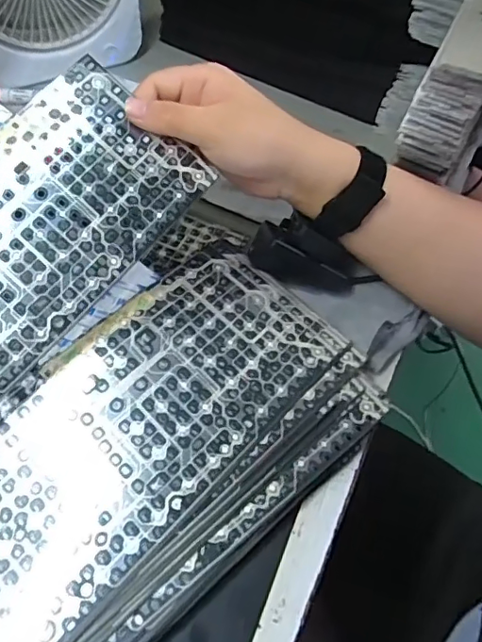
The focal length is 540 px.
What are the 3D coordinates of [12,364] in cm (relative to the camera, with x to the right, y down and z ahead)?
(-13.2, 2.4, 30.7)

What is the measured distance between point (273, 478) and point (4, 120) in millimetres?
276

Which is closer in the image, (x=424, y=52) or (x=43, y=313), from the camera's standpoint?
(x=43, y=313)

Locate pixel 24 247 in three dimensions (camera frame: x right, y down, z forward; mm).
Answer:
(-133, -45, 317)

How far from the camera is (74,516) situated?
30.0cm

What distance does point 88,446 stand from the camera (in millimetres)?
318

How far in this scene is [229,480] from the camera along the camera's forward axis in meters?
0.321

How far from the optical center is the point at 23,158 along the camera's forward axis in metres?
0.321

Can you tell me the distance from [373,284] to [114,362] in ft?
0.692

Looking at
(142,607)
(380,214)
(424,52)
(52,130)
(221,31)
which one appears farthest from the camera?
(221,31)

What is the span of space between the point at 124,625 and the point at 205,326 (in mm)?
168

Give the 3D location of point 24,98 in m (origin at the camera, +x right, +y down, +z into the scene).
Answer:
(-0.228, -0.233, 0.524)

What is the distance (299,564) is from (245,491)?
4.8cm

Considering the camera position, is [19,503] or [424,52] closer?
[19,503]

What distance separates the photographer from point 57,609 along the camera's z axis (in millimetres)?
278

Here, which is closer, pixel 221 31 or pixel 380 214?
pixel 380 214

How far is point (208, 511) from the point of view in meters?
0.312

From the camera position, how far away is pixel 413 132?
1.388 ft

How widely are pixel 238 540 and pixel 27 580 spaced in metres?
0.109

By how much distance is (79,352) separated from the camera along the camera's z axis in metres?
0.341

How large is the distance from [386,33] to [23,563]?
0.494m

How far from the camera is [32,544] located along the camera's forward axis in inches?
11.47

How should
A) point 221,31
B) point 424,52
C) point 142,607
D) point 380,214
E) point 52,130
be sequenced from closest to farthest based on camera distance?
point 142,607 → point 52,130 → point 380,214 → point 424,52 → point 221,31
